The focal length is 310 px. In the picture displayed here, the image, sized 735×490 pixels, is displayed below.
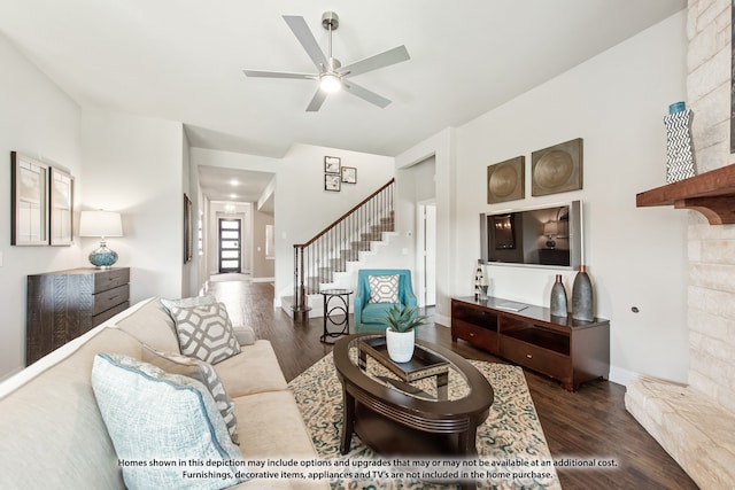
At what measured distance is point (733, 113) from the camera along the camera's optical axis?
1.79m

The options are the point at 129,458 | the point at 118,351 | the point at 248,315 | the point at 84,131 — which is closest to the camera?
the point at 129,458

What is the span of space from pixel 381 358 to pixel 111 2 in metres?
3.11

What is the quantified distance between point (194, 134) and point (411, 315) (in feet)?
14.9

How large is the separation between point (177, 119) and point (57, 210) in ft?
5.78

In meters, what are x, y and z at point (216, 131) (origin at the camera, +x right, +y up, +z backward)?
(-2.26, 1.70, -4.57)

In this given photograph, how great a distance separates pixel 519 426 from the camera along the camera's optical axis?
6.65 ft

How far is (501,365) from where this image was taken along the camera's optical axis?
9.87ft

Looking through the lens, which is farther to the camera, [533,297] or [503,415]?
[533,297]

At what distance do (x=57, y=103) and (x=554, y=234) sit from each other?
5418mm

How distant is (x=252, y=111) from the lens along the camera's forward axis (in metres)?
3.90

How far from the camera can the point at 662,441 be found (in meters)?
1.83

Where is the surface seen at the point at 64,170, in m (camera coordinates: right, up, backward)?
(-3.39, 0.84, -3.42)

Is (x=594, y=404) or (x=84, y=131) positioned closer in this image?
(x=594, y=404)

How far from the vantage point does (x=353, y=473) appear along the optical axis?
1623mm

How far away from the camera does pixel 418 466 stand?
5.06 feet

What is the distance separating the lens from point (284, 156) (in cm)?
604

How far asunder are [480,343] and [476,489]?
81.4 inches

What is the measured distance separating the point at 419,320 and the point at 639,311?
1.93 meters

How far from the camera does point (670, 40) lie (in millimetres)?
2338

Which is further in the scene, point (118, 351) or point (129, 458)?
point (118, 351)

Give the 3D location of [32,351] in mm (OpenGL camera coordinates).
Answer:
(-3166, -1010, -2889)

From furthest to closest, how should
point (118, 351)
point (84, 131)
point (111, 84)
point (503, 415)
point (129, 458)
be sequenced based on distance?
1. point (84, 131)
2. point (111, 84)
3. point (503, 415)
4. point (118, 351)
5. point (129, 458)
